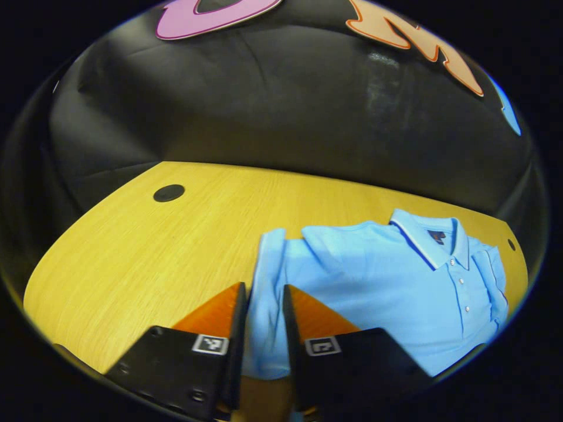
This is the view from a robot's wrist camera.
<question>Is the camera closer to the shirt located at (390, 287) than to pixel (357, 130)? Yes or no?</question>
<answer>yes</answer>
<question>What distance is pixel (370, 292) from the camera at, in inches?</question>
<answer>5.6 inches</answer>
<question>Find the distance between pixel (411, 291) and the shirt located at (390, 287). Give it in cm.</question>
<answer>2.9 centimetres</answer>
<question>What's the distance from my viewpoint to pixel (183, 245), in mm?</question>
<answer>162 millimetres</answer>
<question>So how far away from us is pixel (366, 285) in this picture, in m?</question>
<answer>0.148 metres</answer>
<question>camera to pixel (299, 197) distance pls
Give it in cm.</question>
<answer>25.2 centimetres</answer>
